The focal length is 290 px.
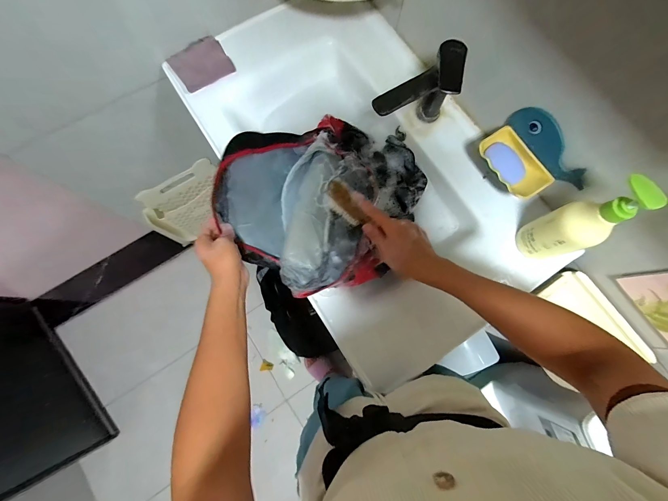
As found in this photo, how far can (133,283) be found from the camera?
1346 mm

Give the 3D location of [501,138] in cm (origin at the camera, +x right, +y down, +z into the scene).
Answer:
(30.8, -20.6, 53.0)

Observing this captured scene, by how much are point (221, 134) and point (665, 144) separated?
2.258ft

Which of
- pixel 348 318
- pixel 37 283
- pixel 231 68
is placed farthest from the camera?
pixel 37 283

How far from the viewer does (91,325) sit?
1.27 m

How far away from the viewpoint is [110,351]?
128.5 centimetres

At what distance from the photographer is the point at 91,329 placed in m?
1.27

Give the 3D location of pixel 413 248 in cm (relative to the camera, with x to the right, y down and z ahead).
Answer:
(11.3, -0.3, 41.3)

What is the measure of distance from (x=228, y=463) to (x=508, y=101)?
64.7 cm

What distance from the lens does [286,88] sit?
0.65 metres

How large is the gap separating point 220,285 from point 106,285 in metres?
1.32

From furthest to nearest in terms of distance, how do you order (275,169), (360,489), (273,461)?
(273,461)
(275,169)
(360,489)

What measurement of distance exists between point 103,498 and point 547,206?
1707mm

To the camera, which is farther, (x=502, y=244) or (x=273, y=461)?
(x=273, y=461)

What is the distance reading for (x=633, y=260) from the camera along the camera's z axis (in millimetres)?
470

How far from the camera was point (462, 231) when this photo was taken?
597mm

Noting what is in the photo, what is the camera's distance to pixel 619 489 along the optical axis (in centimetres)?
17.0

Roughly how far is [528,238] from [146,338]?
1546 millimetres

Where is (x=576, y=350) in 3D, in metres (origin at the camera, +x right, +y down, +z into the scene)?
(0.270, 0.112, 0.321)

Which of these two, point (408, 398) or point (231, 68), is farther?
point (231, 68)

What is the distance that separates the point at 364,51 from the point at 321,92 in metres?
0.13

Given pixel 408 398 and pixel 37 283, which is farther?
pixel 37 283

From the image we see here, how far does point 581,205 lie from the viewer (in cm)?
42.5
